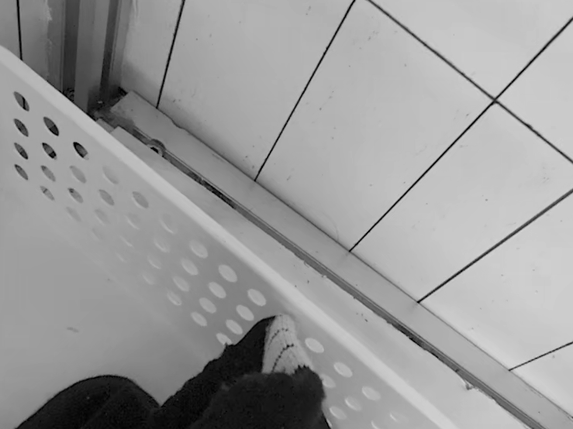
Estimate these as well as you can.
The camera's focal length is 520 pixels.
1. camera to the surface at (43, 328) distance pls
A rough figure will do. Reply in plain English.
Looking through the camera, the surface at (43, 328) is about 25cm away.
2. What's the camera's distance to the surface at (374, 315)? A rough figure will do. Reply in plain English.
The surface at (374, 315) lies at roughly 32cm from the camera.
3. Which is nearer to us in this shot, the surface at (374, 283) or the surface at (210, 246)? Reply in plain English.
Out of the surface at (374, 283) and the surface at (210, 246), closest to the camera is the surface at (210, 246).
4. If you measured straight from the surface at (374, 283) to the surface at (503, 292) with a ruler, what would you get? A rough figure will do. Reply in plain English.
The direct distance between the surface at (374, 283) and the surface at (503, 292) works out to 8cm.
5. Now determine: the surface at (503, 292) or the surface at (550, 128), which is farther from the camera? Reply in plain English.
Between the surface at (503, 292) and the surface at (550, 128), the greater distance from the camera belongs to the surface at (503, 292).
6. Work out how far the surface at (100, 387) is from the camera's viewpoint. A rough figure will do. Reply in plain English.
The depth of the surface at (100, 387) is 23cm.
